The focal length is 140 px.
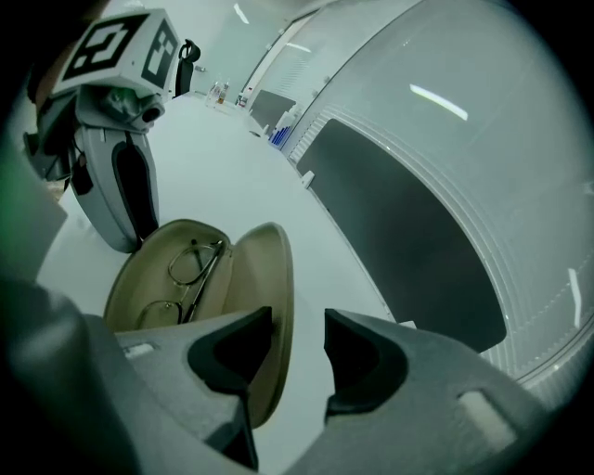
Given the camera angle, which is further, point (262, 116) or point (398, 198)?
point (262, 116)

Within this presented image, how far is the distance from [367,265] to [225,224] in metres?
0.343

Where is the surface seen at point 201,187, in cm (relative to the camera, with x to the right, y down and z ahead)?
(-18.0, -9.3, 22.4)

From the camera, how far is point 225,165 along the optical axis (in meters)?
0.311

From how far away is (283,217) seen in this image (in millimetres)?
309

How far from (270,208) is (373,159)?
30.9cm

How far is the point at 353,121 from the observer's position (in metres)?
0.397

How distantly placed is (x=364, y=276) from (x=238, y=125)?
89.6 cm

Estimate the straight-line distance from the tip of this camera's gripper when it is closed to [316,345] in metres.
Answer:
0.118

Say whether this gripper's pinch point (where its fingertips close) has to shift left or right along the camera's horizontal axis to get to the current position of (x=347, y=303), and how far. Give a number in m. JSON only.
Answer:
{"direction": "right", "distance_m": 0.102}

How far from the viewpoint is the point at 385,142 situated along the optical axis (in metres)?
0.329

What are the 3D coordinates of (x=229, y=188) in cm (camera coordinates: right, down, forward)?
(-14.3, -10.1, 26.6)

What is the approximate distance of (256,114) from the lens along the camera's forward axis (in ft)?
2.928

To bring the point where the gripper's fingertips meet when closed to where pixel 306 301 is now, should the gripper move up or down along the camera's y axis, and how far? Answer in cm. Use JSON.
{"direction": "down", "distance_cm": 4.6}

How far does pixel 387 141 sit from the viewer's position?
1.066 ft

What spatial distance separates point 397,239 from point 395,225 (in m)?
0.034

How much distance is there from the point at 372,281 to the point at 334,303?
0.532 ft

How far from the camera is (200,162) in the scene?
261mm

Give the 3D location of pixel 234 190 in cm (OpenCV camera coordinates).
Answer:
(-13.5, -9.8, 27.2)

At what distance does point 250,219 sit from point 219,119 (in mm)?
700

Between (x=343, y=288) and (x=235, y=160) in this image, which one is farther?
(x=235, y=160)

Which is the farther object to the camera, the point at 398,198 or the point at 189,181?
the point at 398,198

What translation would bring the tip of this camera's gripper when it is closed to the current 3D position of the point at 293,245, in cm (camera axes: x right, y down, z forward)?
(-0.2, -3.7, 16.4)

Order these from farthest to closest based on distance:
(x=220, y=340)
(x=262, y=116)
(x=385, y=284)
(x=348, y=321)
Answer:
(x=262, y=116) → (x=385, y=284) → (x=348, y=321) → (x=220, y=340)

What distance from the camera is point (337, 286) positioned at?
0.264m

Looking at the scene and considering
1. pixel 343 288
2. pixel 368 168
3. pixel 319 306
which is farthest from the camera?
pixel 368 168

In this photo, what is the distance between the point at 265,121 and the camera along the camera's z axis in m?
0.769
